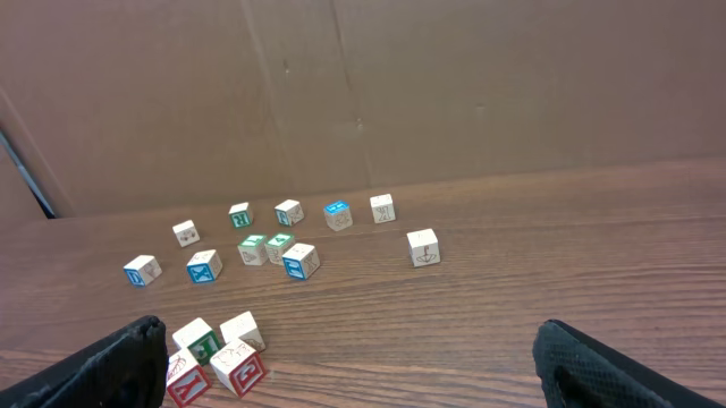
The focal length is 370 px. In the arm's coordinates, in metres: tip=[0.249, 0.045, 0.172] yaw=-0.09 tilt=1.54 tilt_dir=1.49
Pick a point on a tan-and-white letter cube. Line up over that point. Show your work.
Tan-and-white letter cube: pixel (422, 238)
Going straight down, the gripper lands: below the image
Error right in the image ≈ 0.038 m
Error up in the image ≈ 0.289 m
Image right, in the arm's axes = (cos(yaw), sin(yaw)) = (cos(-0.09), sin(-0.09)) = (0.996, -0.090)
Image up, in the arm's axes = (-sin(yaw), cos(yaw)) = (0.090, 0.996)
Move = error right × image right + error up × image up = 0.038 × (0.996, -0.090) + 0.289 × (0.090, 0.996) = (0.064, 0.284) m
Target = tip + move = (0.249, 0.045) + (0.064, 0.284) = (0.313, 0.329) m
Distance to move = √(0.064² + 0.284²) = 0.291 m
Lined up already (within 0.02 m)? 0.291 ≥ 0.02, so no
